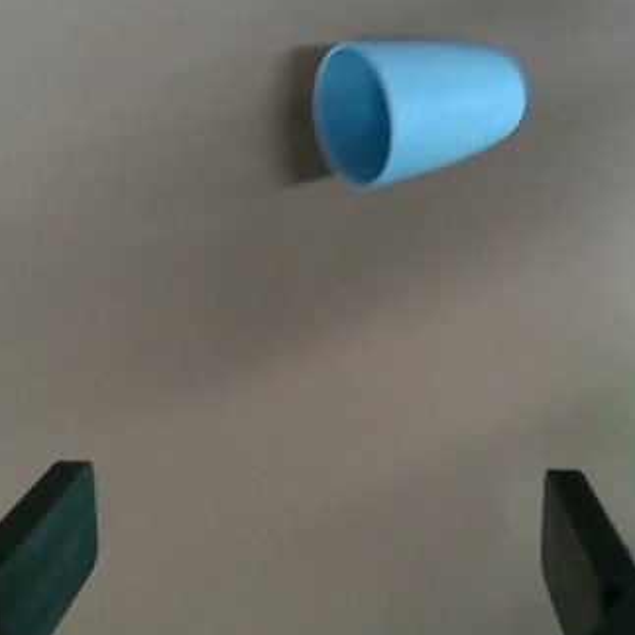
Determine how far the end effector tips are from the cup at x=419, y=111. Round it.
10 inches
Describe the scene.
A light blue cup lies on its side on a plain greyish-brown surface, with its open end facing left. Two dark gripper fingers reach in from the bottom corners, and nothing is held between them.
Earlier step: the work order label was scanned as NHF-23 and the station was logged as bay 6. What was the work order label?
The work order label was NHF-23.
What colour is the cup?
Light blue
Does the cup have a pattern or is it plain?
Plain, with no pattern
